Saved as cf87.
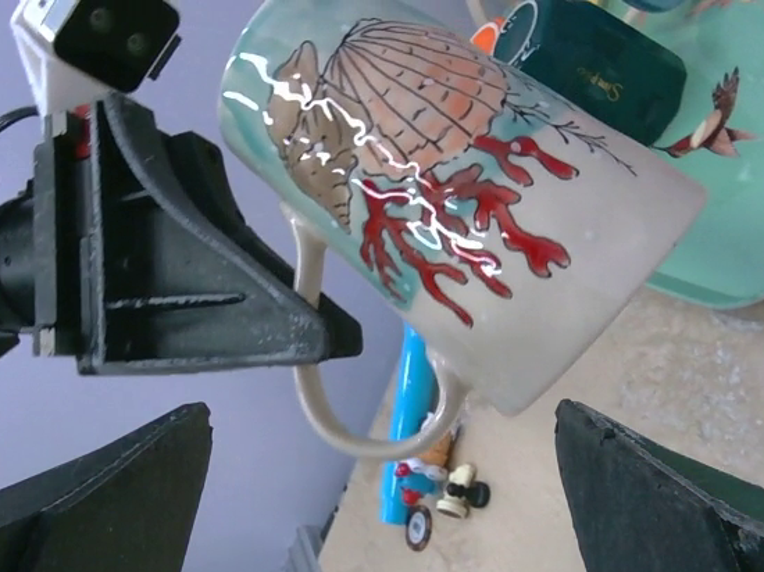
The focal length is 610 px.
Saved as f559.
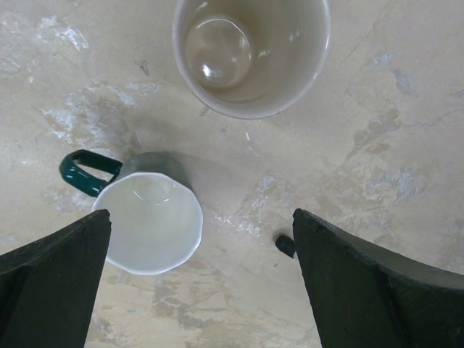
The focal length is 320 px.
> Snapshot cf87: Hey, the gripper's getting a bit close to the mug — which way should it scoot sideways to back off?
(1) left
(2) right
(1) left
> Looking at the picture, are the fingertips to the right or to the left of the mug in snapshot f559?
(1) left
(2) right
(2) right
